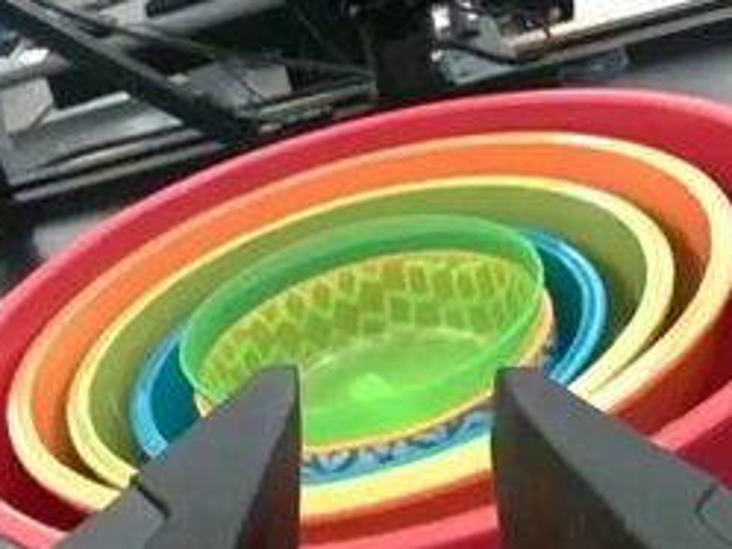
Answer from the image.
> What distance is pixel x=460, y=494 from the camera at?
~207 mm
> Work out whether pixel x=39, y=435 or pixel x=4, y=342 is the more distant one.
pixel x=4, y=342
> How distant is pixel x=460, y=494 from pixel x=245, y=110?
~596 mm
